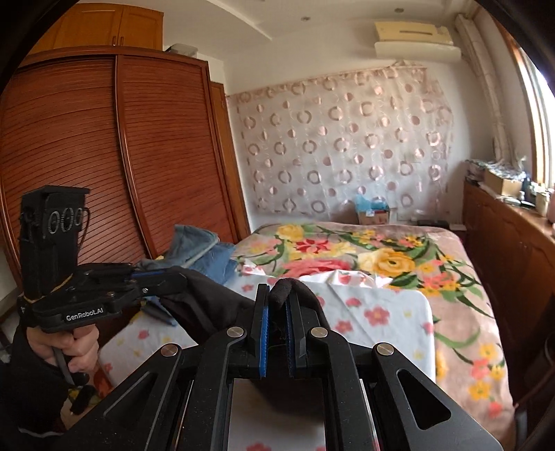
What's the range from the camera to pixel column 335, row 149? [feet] 6.4
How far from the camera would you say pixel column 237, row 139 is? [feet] 7.6
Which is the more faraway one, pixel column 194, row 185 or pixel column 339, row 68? pixel column 339, row 68
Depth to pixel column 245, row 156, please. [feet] 7.7
